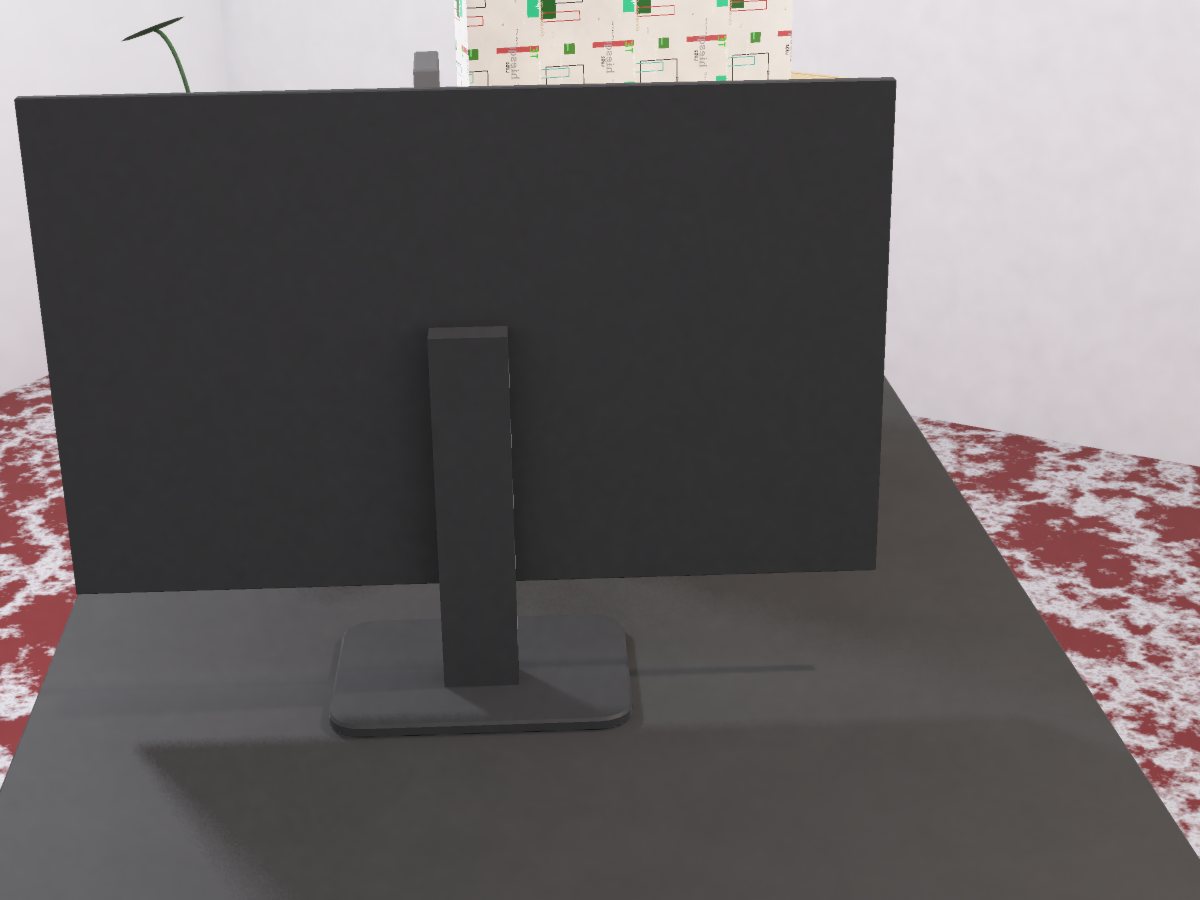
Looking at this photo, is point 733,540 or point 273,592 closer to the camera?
point 733,540

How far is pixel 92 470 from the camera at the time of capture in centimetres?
137.7

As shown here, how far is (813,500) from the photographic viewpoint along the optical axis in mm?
1409

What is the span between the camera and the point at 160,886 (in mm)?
1208

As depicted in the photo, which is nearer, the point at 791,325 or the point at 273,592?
the point at 791,325

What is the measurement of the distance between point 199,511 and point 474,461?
0.678ft

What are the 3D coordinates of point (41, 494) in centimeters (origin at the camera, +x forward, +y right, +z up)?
(418.6, -121.2, -9.7)

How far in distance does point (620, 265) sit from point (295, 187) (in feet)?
0.75

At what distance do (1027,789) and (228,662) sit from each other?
0.61 metres

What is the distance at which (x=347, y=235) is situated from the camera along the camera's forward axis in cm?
132.1

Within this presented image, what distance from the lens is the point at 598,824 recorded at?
1.27m

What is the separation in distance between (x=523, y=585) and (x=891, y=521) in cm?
34.6

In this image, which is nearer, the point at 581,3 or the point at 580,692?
the point at 580,692

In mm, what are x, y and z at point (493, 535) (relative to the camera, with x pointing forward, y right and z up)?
(1379, -76, -61)

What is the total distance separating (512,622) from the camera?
1406 mm

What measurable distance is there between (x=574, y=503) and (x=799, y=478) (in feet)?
0.54

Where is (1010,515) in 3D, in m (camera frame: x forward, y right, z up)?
(4.008, 0.853, -0.136)

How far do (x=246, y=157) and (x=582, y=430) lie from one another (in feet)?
0.99

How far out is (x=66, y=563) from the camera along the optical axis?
3.85 meters

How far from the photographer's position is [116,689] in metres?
1.45

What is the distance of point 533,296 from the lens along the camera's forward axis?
1.34m
